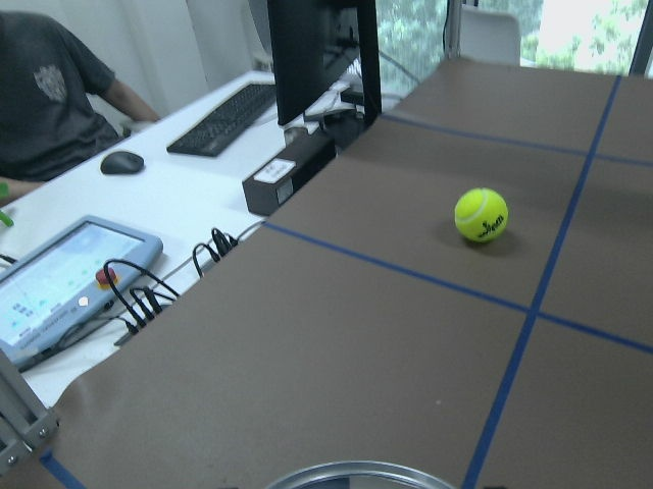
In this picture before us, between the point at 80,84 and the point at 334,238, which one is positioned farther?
the point at 80,84

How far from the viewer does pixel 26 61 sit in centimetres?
132.0

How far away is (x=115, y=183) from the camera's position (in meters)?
1.075

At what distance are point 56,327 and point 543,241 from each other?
0.701 m

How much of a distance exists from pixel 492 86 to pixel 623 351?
74.7 centimetres

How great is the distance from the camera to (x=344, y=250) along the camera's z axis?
0.660m

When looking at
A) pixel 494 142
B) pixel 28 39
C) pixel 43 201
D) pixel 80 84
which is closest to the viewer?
pixel 494 142

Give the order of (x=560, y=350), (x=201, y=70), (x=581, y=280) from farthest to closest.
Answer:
(x=201, y=70) → (x=581, y=280) → (x=560, y=350)

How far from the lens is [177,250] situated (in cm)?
85.5

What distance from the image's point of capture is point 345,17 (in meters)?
1.061

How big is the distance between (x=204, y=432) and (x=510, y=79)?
99.7 cm

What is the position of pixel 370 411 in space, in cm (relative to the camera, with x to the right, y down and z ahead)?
(4.3, 16.0, 46.1)

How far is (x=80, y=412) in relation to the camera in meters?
0.483

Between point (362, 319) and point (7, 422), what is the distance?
0.366 metres

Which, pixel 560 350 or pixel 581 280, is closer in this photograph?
pixel 560 350

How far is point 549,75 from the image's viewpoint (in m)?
1.083

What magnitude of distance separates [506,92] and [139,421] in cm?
95.6

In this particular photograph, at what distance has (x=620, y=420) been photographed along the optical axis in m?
0.432

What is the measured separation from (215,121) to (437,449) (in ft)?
3.472

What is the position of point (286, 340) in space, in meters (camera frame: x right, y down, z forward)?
(-0.046, 0.108, 0.542)

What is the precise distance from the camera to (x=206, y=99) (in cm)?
144.5

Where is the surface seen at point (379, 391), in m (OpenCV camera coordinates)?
(0.053, 0.147, 0.478)

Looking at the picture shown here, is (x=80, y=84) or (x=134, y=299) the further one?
(x=80, y=84)
